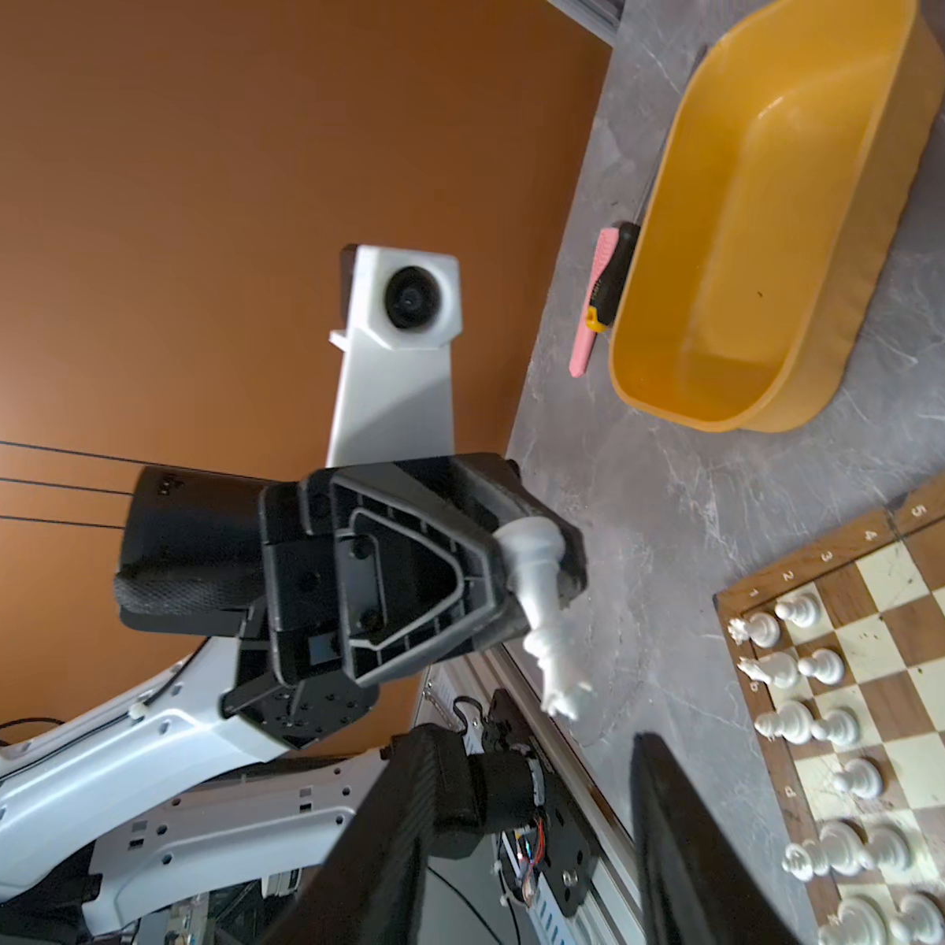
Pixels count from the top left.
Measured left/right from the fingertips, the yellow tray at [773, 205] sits 17.8 cm right.
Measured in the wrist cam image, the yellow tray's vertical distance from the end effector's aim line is 6.8 cm up.
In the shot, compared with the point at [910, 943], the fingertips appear higher.
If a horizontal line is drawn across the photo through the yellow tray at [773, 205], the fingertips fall below it.
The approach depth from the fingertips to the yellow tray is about 34.9 cm.
